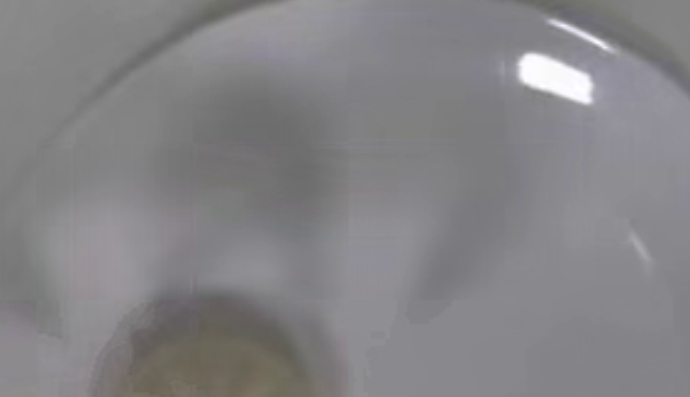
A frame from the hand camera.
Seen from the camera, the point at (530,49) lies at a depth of 29.6cm.
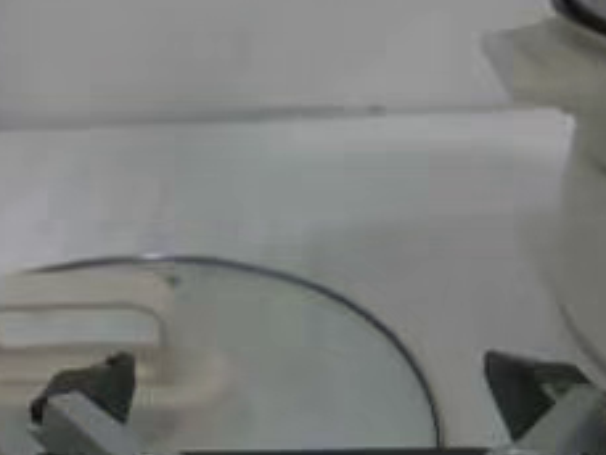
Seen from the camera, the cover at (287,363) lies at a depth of 39.5cm.
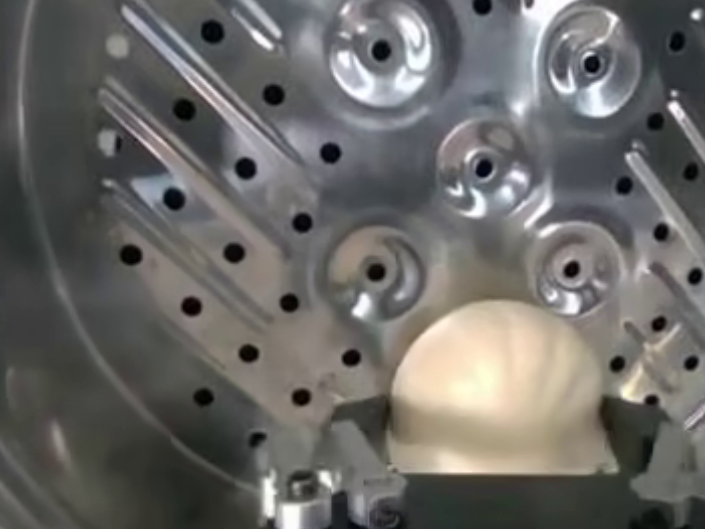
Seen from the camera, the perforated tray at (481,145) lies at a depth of 21.5cm.
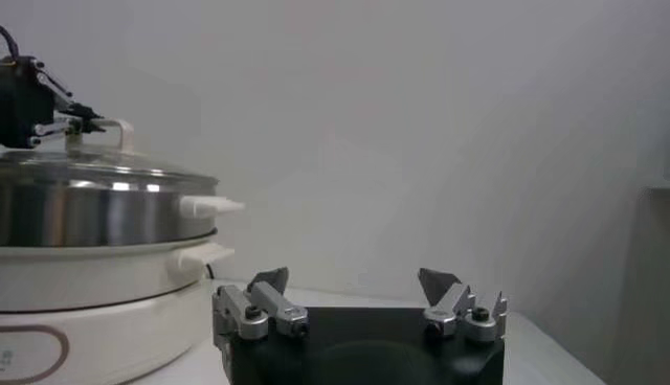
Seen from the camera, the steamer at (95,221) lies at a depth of 32.3cm.
